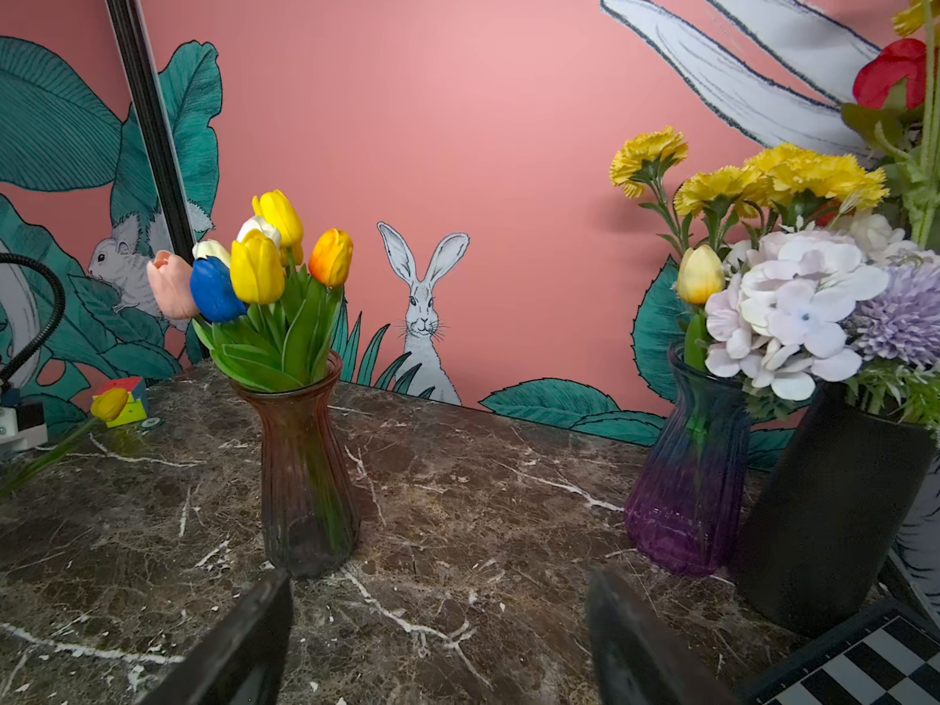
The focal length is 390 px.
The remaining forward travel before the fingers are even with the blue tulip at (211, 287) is 19.7 cm.
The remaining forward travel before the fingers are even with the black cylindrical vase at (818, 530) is 18.3 cm.
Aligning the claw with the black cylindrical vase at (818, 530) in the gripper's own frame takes 32.7 cm to the right and 18.3 cm down.
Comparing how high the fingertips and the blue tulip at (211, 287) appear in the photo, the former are lower.
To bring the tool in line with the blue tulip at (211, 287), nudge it left.
